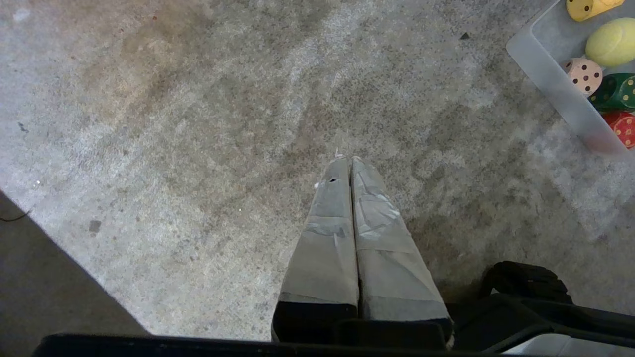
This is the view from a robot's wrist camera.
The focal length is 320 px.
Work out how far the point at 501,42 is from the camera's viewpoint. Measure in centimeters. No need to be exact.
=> 51
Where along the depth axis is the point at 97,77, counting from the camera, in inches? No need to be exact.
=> 20
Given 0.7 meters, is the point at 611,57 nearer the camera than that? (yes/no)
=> yes
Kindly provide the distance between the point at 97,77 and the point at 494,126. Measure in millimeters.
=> 645
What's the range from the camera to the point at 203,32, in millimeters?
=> 500
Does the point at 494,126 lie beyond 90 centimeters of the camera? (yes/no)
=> no
